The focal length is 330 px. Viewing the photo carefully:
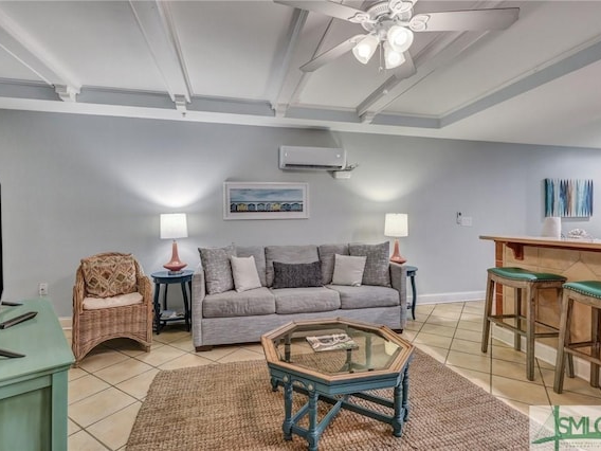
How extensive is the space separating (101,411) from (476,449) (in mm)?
2162

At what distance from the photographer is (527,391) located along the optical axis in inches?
87.2

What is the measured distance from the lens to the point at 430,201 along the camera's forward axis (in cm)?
458

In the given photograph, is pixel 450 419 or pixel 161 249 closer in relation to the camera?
pixel 450 419

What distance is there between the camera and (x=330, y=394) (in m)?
1.53

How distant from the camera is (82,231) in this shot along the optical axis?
3.58m

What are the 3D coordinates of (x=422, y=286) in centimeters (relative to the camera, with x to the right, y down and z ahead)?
(170, 85, 453)

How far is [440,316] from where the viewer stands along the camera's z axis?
3990mm

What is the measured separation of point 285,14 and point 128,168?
253cm

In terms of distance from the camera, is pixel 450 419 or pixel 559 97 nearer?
pixel 450 419

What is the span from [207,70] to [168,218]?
1530 mm

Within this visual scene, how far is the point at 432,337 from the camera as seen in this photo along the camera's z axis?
3.29 metres

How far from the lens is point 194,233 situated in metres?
3.84

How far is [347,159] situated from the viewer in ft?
14.1

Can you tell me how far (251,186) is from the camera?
397 cm

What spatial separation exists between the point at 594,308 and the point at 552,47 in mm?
1920

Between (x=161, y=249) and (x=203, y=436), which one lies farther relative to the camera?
(x=161, y=249)

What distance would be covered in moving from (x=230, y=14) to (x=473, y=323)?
3.80 meters

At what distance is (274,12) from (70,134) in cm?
276

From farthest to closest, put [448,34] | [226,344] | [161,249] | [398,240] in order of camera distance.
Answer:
[398,240] > [161,249] > [226,344] > [448,34]

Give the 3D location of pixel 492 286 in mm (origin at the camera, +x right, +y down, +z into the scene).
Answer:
(1708, 541, 2900)

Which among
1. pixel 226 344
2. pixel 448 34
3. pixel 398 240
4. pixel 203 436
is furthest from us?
pixel 398 240

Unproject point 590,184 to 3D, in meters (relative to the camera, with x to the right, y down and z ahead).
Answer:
(4.64, -0.65, 5.21)
